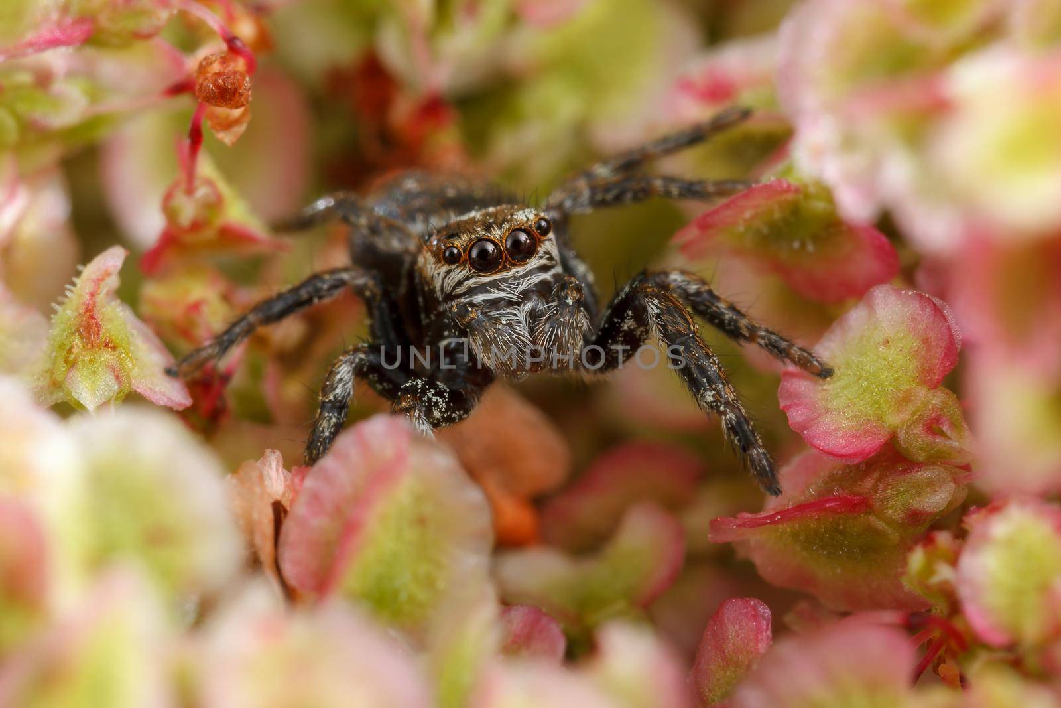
The pink flower petal near <845, 527> is at a depth of 2.1 centimetres.
The camera sees the jumping spider at a depth of 2.6 centimetres.
The direct distance between the pink flower petal near <845, 527> and point <515, 123> works out to 1.2 centimetres.
The depth at point <459, 241> is 2.6 centimetres.
The direct distance between point <674, 403> and the jumping spider near <508, 294> works out to 0.3 centimetres.
The z-distance from the camera to point <1027, 273> is 1.8 centimetres.
